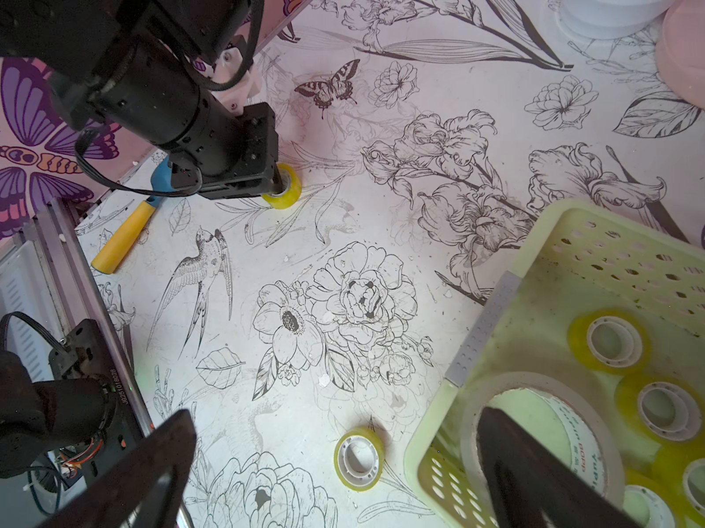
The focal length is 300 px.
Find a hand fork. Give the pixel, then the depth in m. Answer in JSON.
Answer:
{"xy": [124, 243], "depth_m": 0.375}

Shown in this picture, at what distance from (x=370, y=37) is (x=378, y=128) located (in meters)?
0.136

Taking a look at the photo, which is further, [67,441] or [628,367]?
[67,441]

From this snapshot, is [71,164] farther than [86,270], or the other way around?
[71,164]

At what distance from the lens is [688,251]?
191mm

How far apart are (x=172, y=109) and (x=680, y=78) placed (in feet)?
1.408

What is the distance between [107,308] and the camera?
0.372 meters

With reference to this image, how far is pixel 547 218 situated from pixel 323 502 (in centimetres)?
28.5

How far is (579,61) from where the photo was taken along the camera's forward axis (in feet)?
1.066

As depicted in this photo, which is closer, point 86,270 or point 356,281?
point 356,281

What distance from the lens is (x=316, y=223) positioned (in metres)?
0.340

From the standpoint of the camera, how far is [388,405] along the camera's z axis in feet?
0.912

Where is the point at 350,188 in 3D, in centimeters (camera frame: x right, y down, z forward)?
(-0.4, -8.2, 34.3)

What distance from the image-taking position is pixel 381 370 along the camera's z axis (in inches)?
11.29

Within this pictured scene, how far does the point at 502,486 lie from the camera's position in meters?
0.090

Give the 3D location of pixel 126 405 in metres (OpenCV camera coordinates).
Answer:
(-0.256, 0.150, 0.326)

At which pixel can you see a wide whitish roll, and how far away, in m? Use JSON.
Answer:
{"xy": [582, 429], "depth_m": 0.221}

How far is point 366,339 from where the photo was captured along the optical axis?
29.7 cm

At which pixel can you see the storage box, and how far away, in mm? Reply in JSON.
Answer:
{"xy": [562, 215], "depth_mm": 216}

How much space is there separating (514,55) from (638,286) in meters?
0.259
